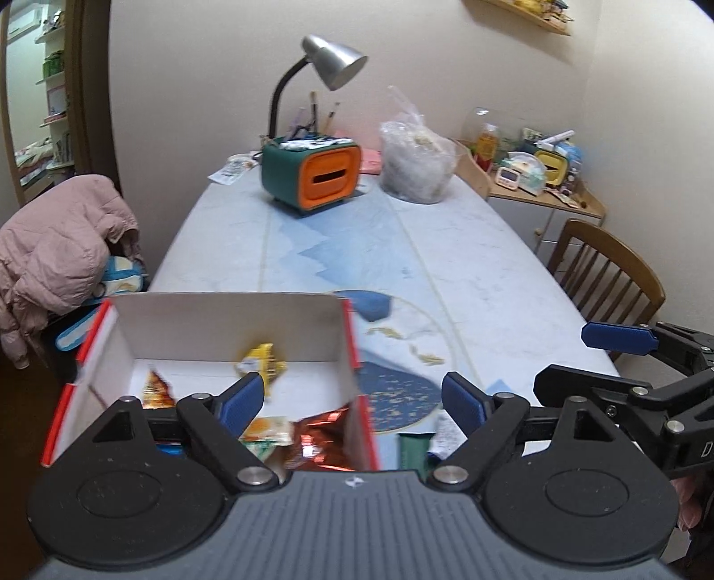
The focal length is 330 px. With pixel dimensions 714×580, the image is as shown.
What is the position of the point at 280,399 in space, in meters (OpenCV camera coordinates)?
(-0.084, 0.116, 0.362)

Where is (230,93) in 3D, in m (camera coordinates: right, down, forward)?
(-0.401, -0.670, 0.893)

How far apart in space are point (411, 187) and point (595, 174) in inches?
35.59

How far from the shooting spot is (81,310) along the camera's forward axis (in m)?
0.742

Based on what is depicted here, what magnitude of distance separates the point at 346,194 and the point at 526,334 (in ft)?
1.613

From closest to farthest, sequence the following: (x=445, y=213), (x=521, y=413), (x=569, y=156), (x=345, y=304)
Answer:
(x=521, y=413) < (x=345, y=304) < (x=445, y=213) < (x=569, y=156)

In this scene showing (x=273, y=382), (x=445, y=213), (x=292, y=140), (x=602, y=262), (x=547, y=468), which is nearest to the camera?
(x=547, y=468)

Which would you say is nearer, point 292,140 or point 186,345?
point 186,345

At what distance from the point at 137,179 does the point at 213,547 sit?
135.3 centimetres

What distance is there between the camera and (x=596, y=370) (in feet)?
1.453

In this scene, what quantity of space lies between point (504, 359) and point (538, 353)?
0.236 feet

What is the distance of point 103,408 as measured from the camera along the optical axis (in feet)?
0.868

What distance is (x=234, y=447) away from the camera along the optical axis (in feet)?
0.226

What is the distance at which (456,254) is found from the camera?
651mm

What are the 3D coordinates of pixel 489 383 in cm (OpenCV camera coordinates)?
(18.3, 11.6, 41.3)

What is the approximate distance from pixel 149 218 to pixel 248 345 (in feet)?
3.572

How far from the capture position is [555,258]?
3.353 ft

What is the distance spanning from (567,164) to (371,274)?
1.027 m

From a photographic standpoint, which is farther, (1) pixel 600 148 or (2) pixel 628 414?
(1) pixel 600 148

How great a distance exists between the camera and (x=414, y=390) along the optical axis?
39.6 cm

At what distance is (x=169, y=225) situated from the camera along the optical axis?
117.0cm

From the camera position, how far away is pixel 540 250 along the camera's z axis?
3.504 feet

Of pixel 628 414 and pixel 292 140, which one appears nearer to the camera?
pixel 628 414
